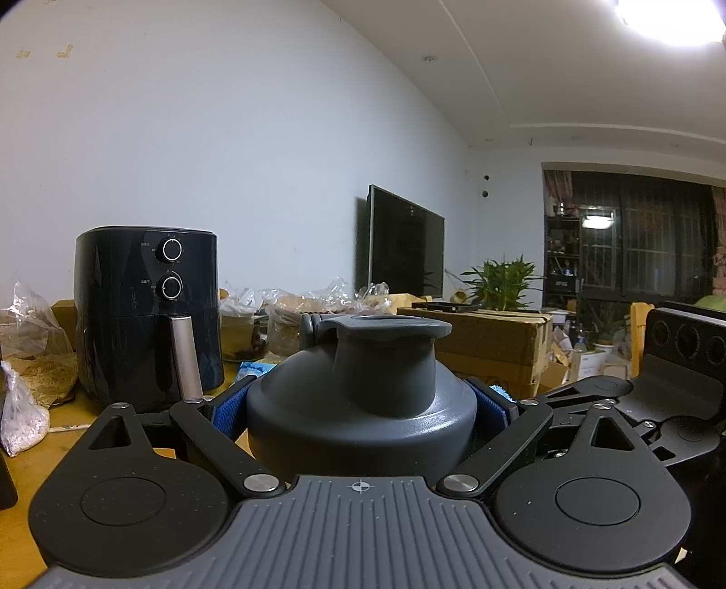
lens-to-spot at pixel <304, 229> distance (m) = 1.33
lens-to-spot at pixel <394, 209> distance (m) = 1.73
lens-to-spot at pixel <475, 391> distance (m) = 0.13
lens-to-spot at pixel <186, 251> distance (m) = 0.48
lens-to-spot at pixel <341, 127> distance (m) = 1.44
